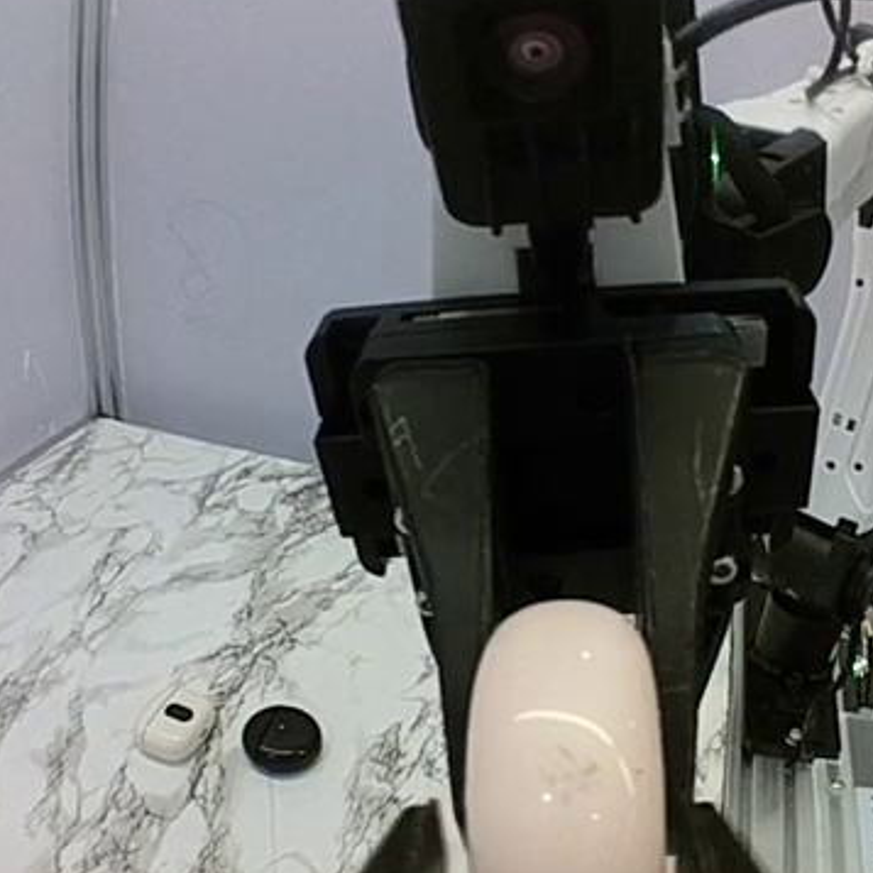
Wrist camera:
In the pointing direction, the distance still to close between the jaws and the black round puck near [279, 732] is 0.277 m.
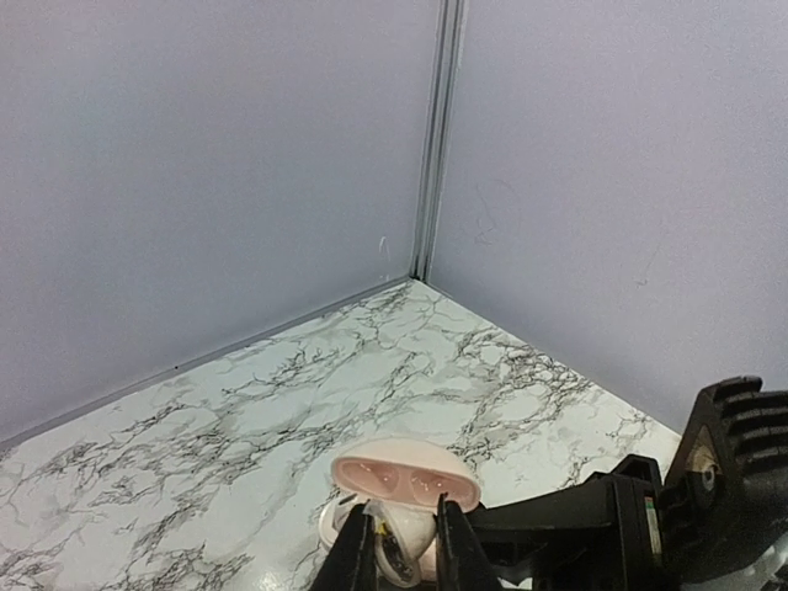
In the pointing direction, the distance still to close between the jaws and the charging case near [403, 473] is 0.026 m.
